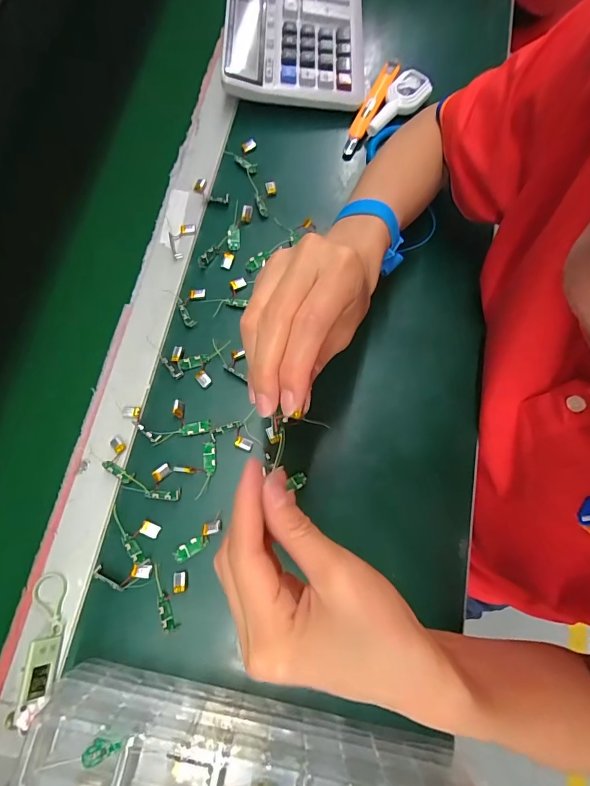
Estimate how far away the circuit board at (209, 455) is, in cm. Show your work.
Edges: (209, 440), (210, 475)
Physical size ≈ 3.0 cm
Size in pixels = √((210 - 209)² + (475 - 440)²) = 35 px
Focal length ≈ 400 px
Distance = focal length × physical size / size in pixels = 400 × 3.0 / 35 = 34.3 cm
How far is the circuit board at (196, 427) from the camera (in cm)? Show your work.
Edges: (178, 431), (211, 425)
Physical size ≈ 2.9 cm
Size in pixels = √((211 - 178)² + (431 - 425)²) = 34 px
Distance = focal length × physical size / size in pixels = 400 × 2.9 / 34 = 34.1 cm
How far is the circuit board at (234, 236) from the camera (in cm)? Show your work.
Edges: (233, 223), (233, 252)
Physical size ≈ 3.0 cm
Size in pixels = 252 - 223 = 29 px
Distance = focal length × physical size / size in pixels = 400 × 3.0 / 29 = 41.4 cm
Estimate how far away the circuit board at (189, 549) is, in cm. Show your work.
Edges: (174, 558), (207, 538)
Physical size ≈ 3.2 cm
Size in pixels = √((207 - 174)² + (558 - 538)²) = 39 px
Distance = focal length × physical size / size in pixels = 400 × 3.2 / 39 = 32.8 cm
